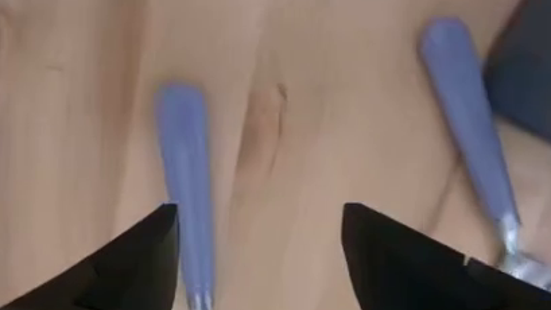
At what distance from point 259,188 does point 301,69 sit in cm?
5.0

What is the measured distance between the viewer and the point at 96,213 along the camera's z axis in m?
0.166

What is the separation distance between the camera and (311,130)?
173 millimetres

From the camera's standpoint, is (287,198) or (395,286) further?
(287,198)

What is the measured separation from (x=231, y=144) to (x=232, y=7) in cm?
5.1

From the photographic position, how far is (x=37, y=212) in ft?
0.529

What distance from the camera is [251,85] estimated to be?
0.162 m

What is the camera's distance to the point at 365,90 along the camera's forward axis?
172 millimetres

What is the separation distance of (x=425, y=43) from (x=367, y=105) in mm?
31

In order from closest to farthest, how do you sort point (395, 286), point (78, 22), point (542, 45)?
point (395, 286)
point (78, 22)
point (542, 45)

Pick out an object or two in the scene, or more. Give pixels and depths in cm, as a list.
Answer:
- pale bluish handle [186, 190]: 16.7 cm

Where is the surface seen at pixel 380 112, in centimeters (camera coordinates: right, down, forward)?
(4.1, -1.7, 17.6)

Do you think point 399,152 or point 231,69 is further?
point 399,152

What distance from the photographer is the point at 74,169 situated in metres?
0.159

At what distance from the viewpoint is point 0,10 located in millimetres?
136

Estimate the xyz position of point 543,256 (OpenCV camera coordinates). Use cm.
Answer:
(12.1, 4.6, 21.2)

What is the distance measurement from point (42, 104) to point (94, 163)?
0.029 metres

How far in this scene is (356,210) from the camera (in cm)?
10.7
